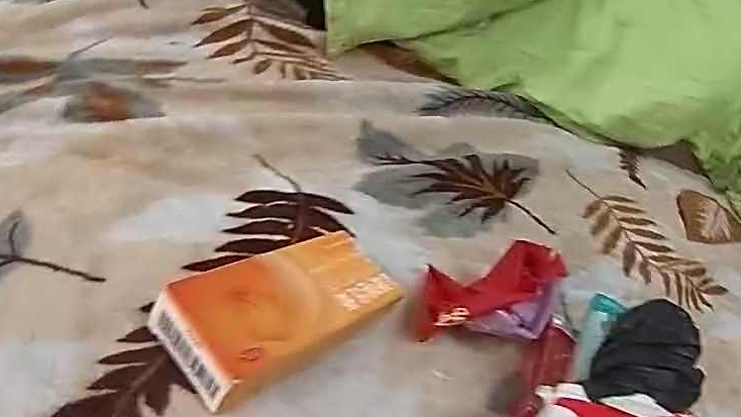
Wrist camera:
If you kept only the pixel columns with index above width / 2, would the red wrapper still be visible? yes
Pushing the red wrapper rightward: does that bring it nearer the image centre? no
